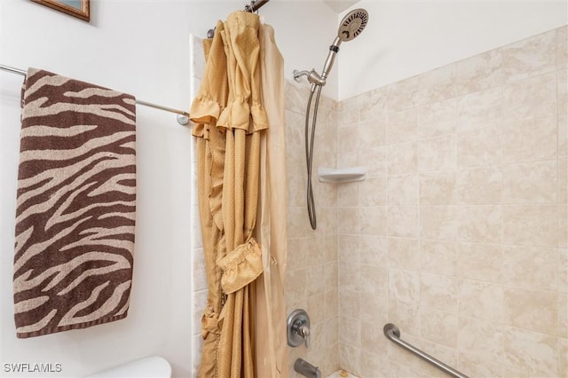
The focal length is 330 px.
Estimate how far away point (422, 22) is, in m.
1.311
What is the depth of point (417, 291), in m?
1.294
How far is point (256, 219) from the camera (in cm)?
100.0
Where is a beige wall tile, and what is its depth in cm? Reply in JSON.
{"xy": [531, 224], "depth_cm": 105.8}
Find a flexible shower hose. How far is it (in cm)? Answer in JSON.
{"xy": [311, 153], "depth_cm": 136.2}
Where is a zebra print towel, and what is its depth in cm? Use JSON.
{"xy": [72, 204], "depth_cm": 78.8}
